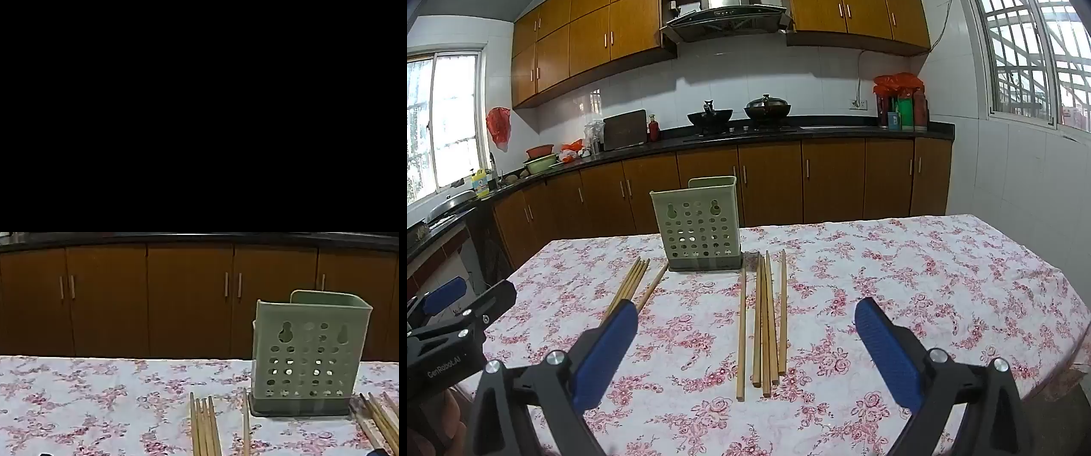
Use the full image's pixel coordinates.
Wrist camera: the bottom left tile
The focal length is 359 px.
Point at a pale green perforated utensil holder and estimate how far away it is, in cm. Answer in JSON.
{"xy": [307, 360], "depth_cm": 40.3}
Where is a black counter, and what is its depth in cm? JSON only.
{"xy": [214, 234], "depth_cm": 148.5}
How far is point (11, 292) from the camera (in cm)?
153.8
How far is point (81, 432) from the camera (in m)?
0.382
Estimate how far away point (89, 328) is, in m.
1.618
